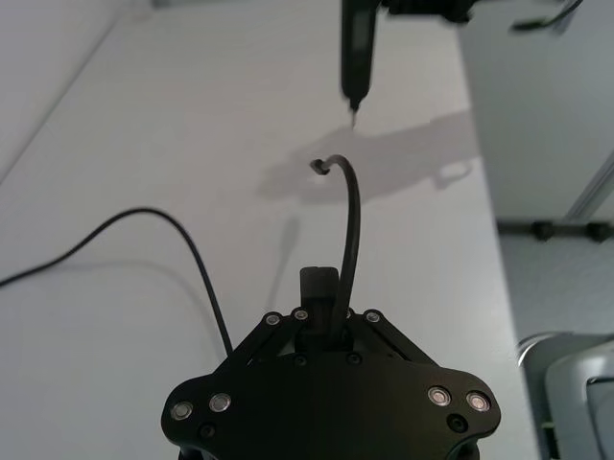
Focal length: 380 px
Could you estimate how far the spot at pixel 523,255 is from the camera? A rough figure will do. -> 113 cm
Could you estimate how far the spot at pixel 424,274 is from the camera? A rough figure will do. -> 26 cm
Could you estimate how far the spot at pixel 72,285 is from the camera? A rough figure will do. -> 30 cm
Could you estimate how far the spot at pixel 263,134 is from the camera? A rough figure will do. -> 36 cm
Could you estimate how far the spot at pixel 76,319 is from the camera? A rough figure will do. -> 28 cm
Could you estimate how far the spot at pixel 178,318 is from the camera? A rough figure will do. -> 27 cm
